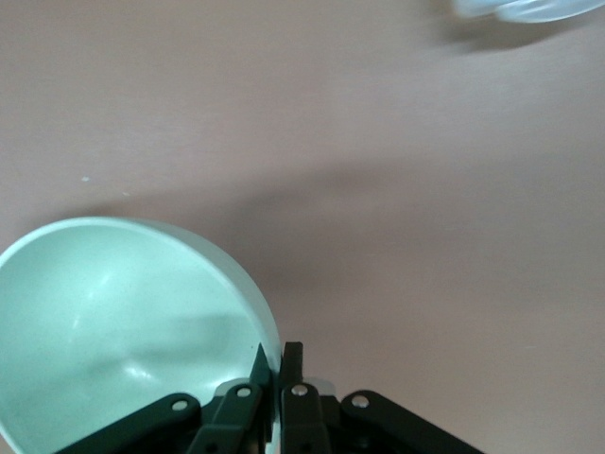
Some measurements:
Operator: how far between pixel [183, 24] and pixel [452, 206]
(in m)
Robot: 0.313 m
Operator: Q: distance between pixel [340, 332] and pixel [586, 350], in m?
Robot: 0.231 m
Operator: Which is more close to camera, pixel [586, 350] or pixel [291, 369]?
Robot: pixel [291, 369]
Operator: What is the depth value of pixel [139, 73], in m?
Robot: 0.382 m
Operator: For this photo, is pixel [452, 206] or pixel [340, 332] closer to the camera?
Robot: pixel [452, 206]
